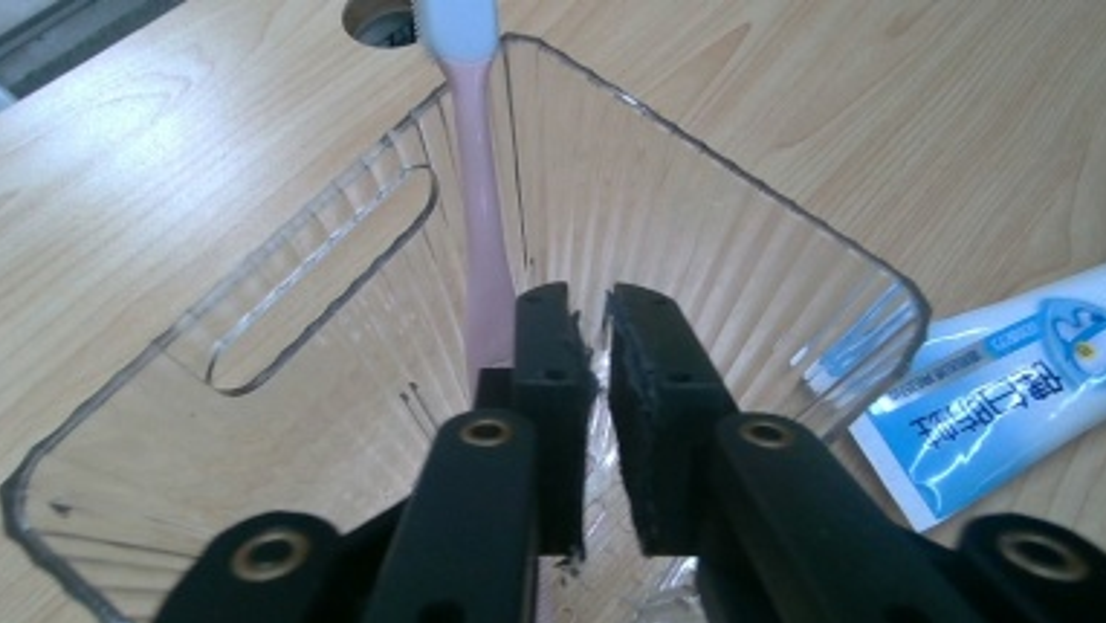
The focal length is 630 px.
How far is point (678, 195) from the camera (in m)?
0.118
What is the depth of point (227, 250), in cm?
23.6
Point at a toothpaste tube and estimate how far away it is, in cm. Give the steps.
Location: (1037, 363)
Endpoints: (987, 308), (1069, 438)
Apparent size = sqrt((1069 - 987)**2 + (438 - 308)**2) = 154 px
Physical size ~ 4.4 cm
Depth = focal length * physical size / apparent size = 630 * 4.4 / 154 = 18.0 cm
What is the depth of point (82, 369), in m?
0.215
